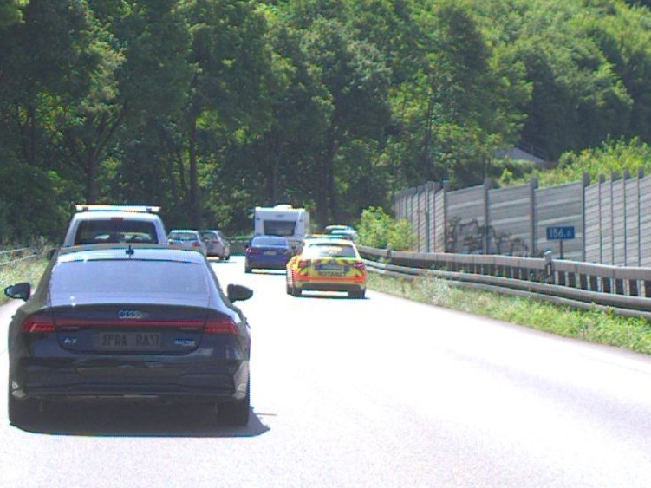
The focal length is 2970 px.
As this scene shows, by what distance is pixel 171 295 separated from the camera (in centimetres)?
2175

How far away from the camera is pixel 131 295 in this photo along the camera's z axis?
21653 millimetres

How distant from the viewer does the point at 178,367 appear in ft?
70.8

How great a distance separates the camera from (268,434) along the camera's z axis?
22357 millimetres

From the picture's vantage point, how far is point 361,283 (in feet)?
238

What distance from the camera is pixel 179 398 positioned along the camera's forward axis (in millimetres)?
21630

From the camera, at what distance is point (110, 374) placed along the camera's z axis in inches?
851
